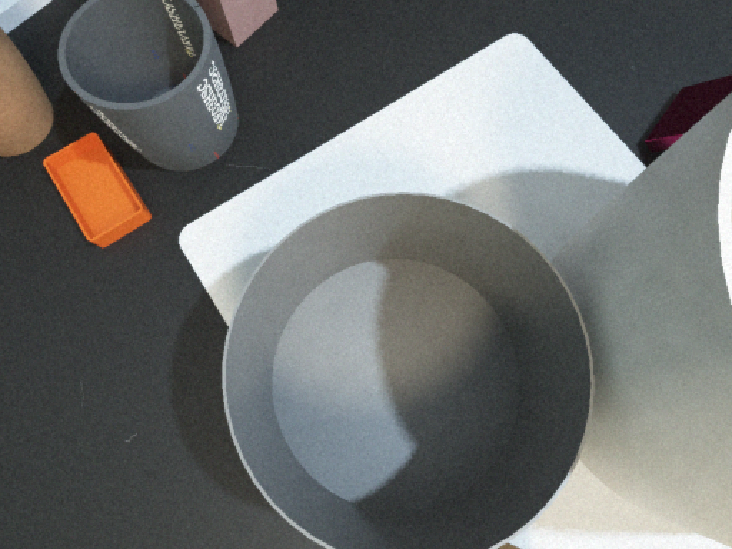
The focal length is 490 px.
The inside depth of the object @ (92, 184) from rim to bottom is 1.4 centimetres.
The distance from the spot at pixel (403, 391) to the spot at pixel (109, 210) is 26.6 centimetres.
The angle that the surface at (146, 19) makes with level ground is 88 deg.
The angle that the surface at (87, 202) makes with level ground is 0 deg.
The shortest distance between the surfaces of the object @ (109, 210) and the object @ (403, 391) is 13.6 centimetres.
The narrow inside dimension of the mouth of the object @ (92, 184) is 4.2 centimetres.
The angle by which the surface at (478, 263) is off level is 89 deg.
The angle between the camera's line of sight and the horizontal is 74 deg.
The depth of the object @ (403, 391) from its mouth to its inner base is 11.1 centimetres.
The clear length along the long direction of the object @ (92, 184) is 8.0 centimetres.
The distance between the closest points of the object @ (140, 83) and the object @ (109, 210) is 1.8 centimetres.
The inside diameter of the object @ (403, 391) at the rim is 17.8 centimetres.
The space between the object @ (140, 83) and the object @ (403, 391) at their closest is 12.7 centimetres.
